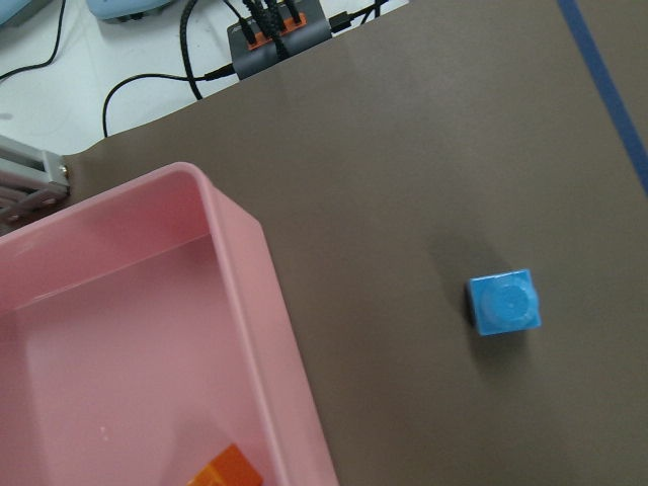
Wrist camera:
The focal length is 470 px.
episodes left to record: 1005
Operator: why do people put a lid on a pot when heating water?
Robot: A lid traps heat and steam, so the water boils sooner.
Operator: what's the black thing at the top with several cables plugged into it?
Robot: It looks like a hub or switch with cables plugged in.
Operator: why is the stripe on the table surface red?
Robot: It isn't, the stripe is blue
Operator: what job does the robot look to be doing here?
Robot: Putting toy bricks in a bin
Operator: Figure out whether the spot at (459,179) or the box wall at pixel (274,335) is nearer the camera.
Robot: The box wall at pixel (274,335)
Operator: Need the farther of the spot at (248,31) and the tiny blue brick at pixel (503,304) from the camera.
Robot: The spot at (248,31)
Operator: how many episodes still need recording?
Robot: 1005 episodes
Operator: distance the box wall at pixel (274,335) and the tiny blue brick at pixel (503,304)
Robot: 4.8 inches
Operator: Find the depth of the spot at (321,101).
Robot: 12.9 inches
